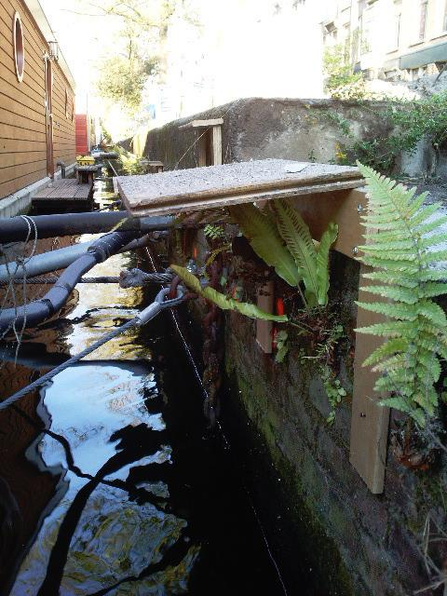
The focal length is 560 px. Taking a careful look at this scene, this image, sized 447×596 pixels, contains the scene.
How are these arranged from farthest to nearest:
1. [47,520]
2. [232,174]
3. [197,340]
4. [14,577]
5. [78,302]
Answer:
[78,302] > [197,340] > [47,520] > [14,577] > [232,174]

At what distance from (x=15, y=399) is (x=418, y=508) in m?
2.44

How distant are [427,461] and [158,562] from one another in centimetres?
250

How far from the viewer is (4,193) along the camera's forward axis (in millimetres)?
8227

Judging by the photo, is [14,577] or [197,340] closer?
[14,577]

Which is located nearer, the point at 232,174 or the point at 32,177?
the point at 232,174

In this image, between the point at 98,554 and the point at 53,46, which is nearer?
the point at 98,554

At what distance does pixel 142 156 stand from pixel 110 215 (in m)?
13.9

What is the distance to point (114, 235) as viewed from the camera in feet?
15.6

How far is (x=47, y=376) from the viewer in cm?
360

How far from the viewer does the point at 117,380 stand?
21.0 ft

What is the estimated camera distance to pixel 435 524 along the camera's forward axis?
167 cm

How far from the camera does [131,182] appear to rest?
299 cm

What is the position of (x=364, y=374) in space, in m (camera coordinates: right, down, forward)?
(0.55, 0.30, 2.17)

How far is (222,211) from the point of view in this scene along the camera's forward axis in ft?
11.3

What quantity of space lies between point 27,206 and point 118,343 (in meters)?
3.61

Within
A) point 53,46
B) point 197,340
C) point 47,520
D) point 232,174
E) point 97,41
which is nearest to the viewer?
point 232,174

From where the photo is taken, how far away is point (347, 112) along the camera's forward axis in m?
4.72

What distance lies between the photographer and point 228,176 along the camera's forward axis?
8.79 ft

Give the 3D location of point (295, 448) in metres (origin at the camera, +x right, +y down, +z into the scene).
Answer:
(0.42, 0.88, 3.25)

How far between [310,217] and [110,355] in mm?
4816

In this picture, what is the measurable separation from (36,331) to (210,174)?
17.8ft

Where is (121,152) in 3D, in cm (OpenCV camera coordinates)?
(-405, -579, 2219)
